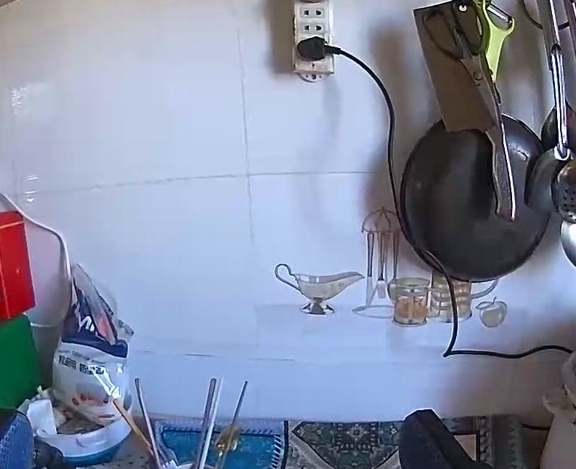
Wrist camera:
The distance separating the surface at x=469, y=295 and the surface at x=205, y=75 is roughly 517 mm.
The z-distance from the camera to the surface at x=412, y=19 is 588 mm.
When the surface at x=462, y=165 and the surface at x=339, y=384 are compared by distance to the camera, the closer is the surface at x=462, y=165.
